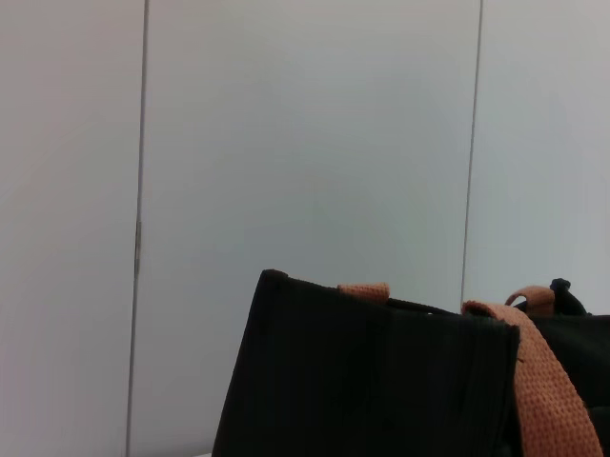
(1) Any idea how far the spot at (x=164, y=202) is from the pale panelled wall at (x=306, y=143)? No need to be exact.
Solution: 160 millimeters
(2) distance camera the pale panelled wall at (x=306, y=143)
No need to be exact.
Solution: 584 millimeters
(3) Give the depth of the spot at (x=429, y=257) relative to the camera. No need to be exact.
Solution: 695 millimeters
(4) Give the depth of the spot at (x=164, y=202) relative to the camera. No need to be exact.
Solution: 508 millimeters
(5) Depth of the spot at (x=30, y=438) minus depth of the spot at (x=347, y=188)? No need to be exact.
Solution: -154 millimeters
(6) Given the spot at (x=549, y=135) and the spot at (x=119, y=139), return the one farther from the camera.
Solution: the spot at (x=549, y=135)
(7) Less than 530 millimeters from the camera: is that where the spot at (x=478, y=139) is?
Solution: no
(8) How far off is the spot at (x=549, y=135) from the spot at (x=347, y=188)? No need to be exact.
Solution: 370 millimeters
